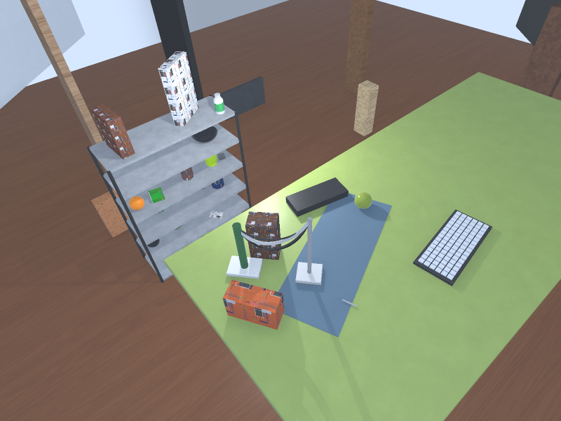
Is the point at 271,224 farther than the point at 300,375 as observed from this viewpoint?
Yes

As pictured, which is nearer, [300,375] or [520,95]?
[300,375]

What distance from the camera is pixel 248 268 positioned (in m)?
1.199

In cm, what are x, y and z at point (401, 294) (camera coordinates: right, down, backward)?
(36.3, 25.1, -112.4)

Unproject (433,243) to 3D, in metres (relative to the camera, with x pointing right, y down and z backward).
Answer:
(0.503, 0.107, -1.231)

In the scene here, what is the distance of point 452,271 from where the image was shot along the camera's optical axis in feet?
3.780

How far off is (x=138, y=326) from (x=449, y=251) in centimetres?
171.8

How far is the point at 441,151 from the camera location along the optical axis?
1.587m

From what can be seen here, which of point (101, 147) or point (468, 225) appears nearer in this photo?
point (468, 225)

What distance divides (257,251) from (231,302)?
0.226 metres

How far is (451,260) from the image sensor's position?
117.9 cm

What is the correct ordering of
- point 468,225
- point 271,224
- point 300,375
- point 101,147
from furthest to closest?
point 101,147
point 468,225
point 271,224
point 300,375

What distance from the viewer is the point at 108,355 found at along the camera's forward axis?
2018mm

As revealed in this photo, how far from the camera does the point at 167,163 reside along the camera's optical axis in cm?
200.1

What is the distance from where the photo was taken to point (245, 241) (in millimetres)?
1297

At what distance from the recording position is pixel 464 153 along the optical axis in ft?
5.160

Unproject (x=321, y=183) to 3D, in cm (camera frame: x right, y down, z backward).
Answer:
(15.8, -10.4, -144.1)

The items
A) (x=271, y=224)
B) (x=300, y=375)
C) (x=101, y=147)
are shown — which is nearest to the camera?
(x=300, y=375)

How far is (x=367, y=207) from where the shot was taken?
4.435 ft

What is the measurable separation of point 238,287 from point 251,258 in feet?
0.590

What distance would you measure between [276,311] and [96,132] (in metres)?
1.948

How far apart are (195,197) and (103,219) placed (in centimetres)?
67.9

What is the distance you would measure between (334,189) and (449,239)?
43.2 centimetres
